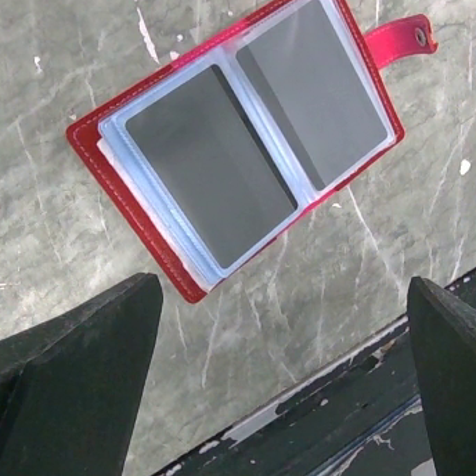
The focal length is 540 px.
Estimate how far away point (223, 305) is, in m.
0.288
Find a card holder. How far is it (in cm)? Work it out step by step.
Pixel: (215, 154)
Endpoints: (195, 48), (299, 217)
Size in pixels = √((299 - 195)² + (217 - 48)²) = 198 px
Actual size ≈ 9.9 cm
Distance from the camera = focal length · actual size / size in pixels = 540 · 9.9 / 198 = 27.0 cm
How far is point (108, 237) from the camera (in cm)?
25.2
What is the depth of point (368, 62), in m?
0.301
